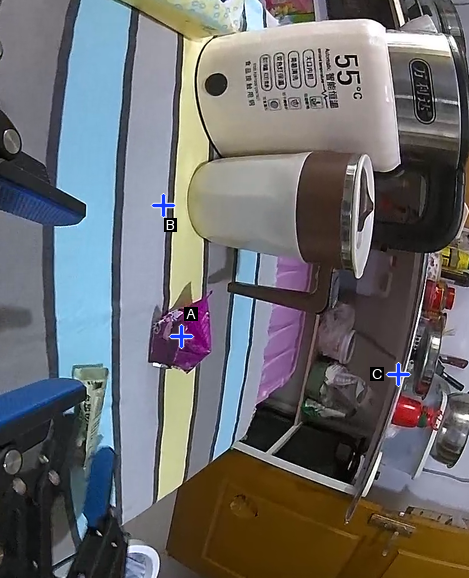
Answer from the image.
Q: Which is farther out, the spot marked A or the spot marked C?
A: The spot marked C
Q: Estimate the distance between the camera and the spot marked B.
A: Approx. 24.5 cm
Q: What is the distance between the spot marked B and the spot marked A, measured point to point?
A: Approx. 9.8 cm
